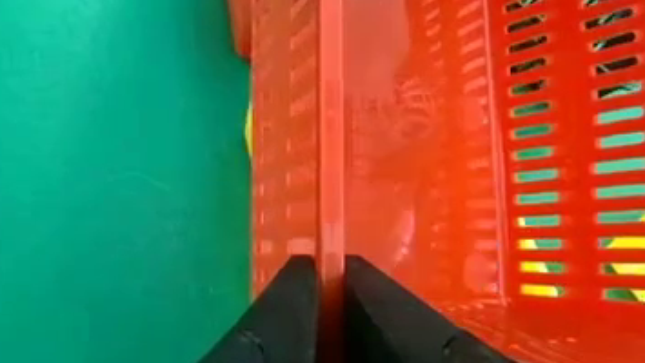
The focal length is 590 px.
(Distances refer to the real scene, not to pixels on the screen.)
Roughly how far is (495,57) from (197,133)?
159 mm

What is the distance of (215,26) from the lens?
35.4 cm

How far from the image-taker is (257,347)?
0.226 feet

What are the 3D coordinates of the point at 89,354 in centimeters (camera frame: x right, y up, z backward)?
(-9.3, -6.9, -22.7)

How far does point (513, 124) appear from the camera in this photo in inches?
8.00

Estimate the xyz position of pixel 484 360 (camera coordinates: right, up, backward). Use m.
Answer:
(0.018, -0.020, -0.068)

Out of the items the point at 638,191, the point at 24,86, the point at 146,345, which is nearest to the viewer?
the point at 638,191

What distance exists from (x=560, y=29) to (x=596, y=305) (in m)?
0.09

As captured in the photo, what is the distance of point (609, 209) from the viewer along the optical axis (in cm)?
17.9

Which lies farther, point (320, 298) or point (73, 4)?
point (73, 4)

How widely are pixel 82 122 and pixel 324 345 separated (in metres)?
0.23

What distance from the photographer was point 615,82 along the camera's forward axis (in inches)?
7.17

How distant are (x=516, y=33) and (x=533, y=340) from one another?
10.1 centimetres

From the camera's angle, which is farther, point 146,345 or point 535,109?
point 146,345

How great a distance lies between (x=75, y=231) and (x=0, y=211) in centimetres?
3.2

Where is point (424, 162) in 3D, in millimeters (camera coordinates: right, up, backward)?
(31, 6, -190)

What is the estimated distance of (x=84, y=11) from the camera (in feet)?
1.04

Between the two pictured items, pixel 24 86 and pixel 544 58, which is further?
pixel 24 86

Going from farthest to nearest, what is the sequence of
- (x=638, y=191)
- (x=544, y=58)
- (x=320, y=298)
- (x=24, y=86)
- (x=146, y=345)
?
(x=24, y=86), (x=146, y=345), (x=544, y=58), (x=638, y=191), (x=320, y=298)

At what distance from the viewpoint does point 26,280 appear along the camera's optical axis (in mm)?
231

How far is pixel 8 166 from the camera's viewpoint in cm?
25.3

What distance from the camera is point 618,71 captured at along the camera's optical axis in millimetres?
181
